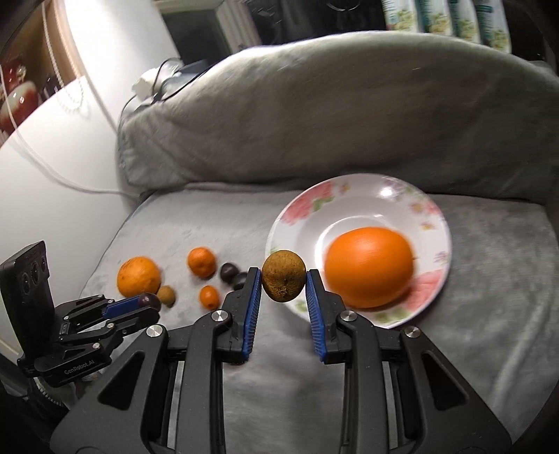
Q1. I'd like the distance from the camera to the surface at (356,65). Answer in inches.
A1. 6.2 in

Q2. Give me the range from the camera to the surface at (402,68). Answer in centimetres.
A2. 14.0 cm

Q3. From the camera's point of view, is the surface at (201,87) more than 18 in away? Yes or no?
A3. no

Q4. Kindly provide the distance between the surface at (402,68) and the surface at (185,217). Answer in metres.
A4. 0.381 m

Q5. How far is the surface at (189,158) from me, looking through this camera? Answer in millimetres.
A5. 333 mm

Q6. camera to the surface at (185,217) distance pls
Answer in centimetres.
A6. 35.5 cm

